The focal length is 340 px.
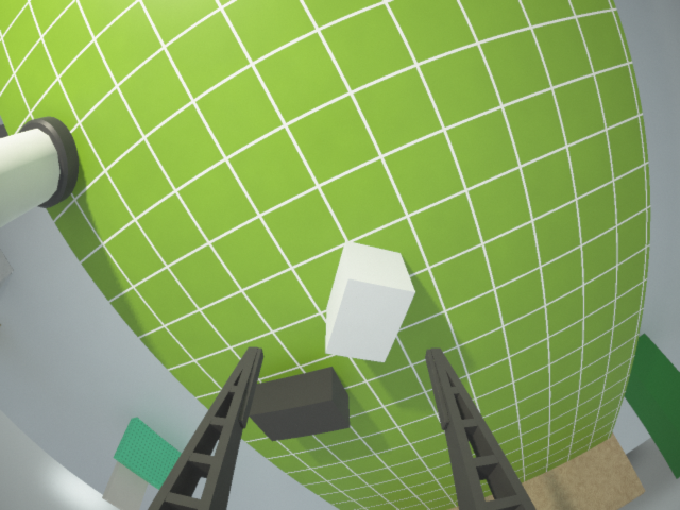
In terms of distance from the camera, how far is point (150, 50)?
0.20 metres

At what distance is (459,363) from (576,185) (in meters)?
0.23

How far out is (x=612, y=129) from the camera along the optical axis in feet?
0.76

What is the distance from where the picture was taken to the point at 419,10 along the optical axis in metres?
0.20

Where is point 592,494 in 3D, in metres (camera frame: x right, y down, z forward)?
(0.530, 0.503, 0.432)

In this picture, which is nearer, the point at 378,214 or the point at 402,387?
the point at 378,214

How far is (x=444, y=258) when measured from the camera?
29.2cm

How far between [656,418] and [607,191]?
84.18 inches

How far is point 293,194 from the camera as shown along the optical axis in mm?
264

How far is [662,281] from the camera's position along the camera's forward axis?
4.541 ft

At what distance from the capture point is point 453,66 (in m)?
0.22

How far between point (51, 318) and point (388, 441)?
203.1 cm

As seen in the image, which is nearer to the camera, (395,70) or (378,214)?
(395,70)

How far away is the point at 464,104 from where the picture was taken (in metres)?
0.23

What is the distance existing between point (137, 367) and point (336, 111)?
6.216 ft

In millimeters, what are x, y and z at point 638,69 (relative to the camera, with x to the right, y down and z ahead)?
(1301, -809, 887)

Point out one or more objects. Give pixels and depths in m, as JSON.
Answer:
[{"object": "block", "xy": [367, 303], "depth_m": 0.236}]

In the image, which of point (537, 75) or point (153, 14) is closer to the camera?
point (153, 14)
